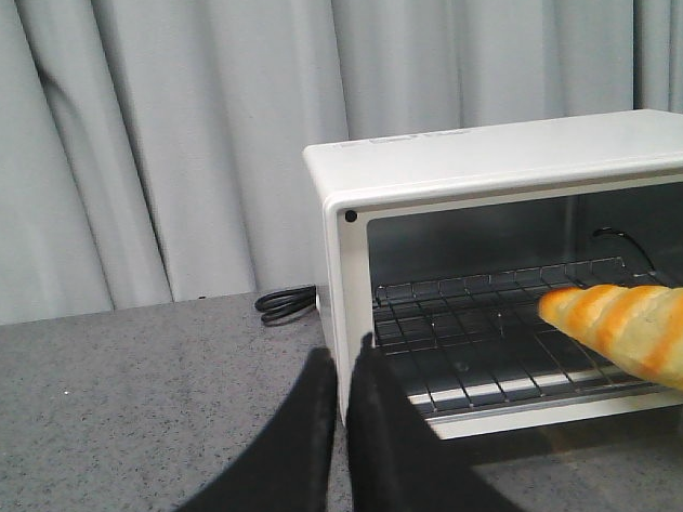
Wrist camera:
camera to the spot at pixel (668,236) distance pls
448 millimeters.
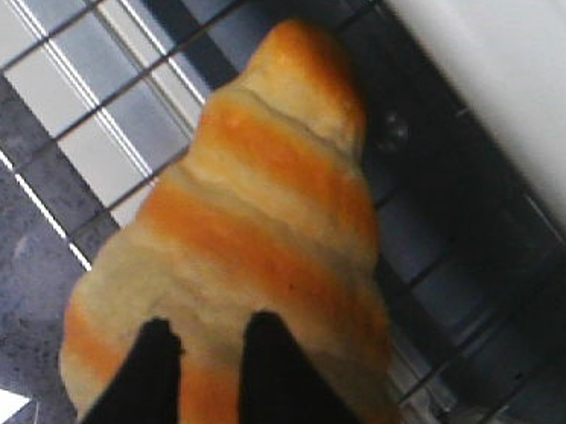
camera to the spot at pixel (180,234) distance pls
163 millimeters.
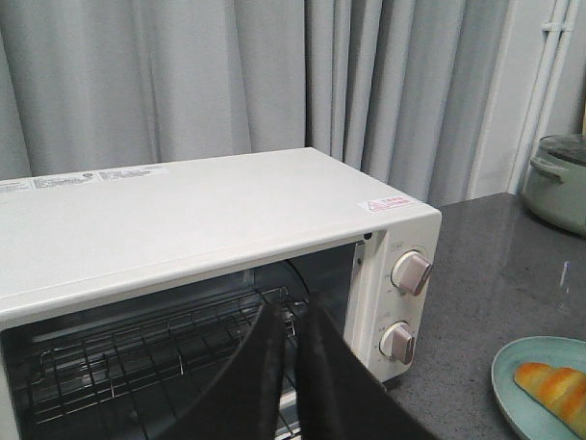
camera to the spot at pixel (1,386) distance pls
261 millimeters.
